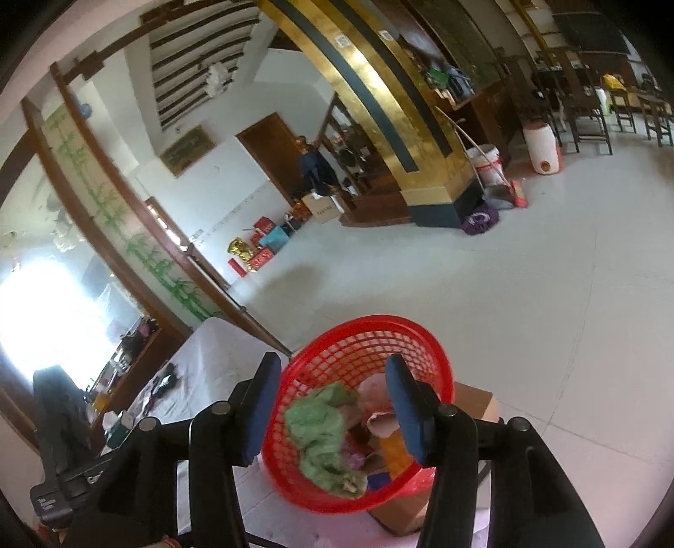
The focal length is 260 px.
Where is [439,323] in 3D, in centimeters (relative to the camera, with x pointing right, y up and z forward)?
(55.7, -16.5, 125.3)

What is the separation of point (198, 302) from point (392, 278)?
4.150ft

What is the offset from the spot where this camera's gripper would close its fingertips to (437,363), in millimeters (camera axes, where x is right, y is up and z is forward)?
(91, -27, 79)

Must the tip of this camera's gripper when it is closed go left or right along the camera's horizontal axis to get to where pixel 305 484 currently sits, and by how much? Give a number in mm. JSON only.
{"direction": "left", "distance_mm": 26}

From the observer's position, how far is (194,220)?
394.8cm

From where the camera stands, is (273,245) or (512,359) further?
(273,245)

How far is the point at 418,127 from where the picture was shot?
134.6 cm

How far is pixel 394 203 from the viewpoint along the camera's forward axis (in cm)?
234.2

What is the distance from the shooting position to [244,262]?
4.16 m

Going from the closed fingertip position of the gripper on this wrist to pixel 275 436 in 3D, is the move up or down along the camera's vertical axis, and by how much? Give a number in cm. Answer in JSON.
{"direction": "down", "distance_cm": 12.5}

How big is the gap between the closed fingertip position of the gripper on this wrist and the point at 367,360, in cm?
20.0

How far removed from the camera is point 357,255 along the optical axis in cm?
236.8

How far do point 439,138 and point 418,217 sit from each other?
692mm

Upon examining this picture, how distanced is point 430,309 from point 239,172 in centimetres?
423.3

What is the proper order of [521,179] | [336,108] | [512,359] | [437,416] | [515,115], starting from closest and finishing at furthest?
[437,416]
[512,359]
[521,179]
[515,115]
[336,108]

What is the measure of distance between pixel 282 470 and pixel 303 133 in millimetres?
5533

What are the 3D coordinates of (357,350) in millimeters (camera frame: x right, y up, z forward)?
(32, -73, 316)

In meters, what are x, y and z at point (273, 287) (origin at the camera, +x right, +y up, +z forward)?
(-0.708, 0.047, 3.081)

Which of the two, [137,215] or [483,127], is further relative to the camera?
[483,127]

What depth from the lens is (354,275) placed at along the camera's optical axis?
83.97 inches

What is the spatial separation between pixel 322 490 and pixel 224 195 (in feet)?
15.58

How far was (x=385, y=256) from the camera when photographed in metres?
2.06

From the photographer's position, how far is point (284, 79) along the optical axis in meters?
3.95

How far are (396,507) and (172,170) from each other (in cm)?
495.2

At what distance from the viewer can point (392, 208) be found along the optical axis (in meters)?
2.38

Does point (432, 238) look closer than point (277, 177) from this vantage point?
Yes

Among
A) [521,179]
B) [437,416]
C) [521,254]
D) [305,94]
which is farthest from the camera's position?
[305,94]
